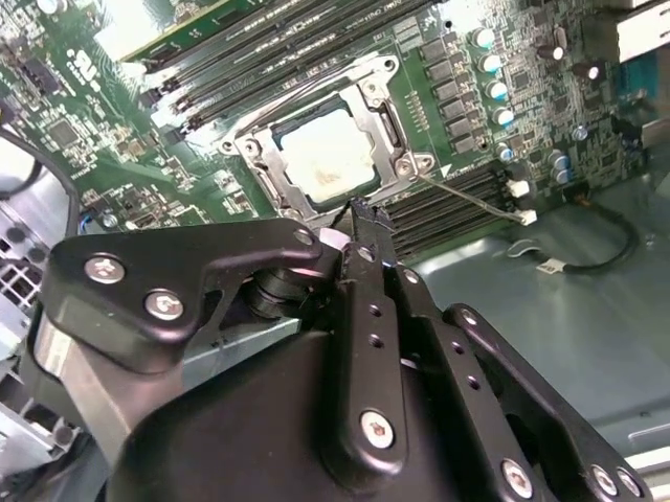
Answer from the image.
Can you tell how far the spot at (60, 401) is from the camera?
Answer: Around 76 millimetres.
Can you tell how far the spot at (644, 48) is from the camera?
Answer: Around 176 millimetres.
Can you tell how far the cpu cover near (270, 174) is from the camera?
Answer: Around 227 millimetres.
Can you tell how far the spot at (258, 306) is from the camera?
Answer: Around 108 millimetres.
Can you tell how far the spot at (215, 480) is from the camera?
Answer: Around 52 millimetres.
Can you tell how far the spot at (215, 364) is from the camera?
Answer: Around 284 millimetres.
